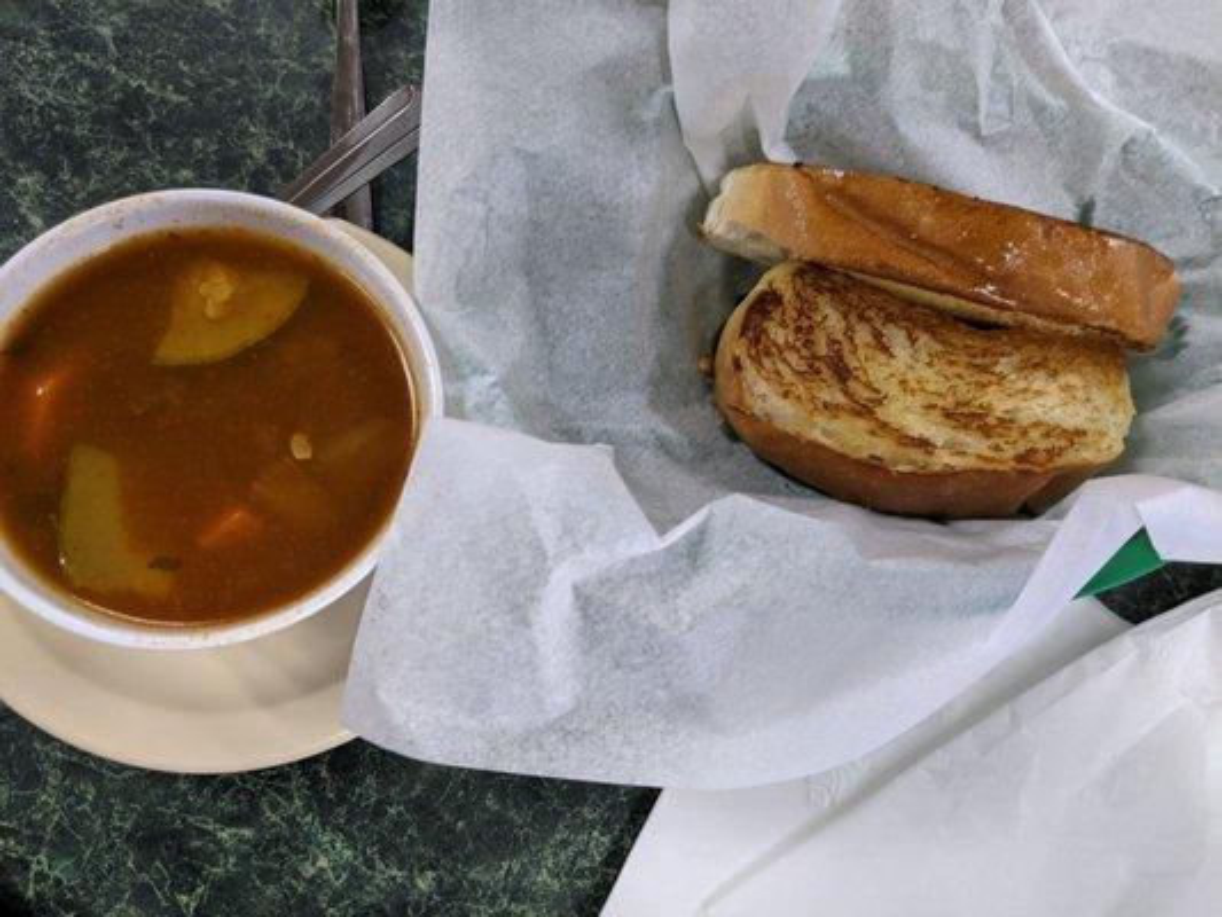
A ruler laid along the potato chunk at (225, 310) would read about 45 mm.
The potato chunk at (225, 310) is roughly 26 mm across.
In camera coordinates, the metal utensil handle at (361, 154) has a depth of 642 mm.
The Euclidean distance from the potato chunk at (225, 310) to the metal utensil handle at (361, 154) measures 68 mm.
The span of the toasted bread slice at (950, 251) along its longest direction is 124 mm.
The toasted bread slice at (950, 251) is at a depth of 596 mm.
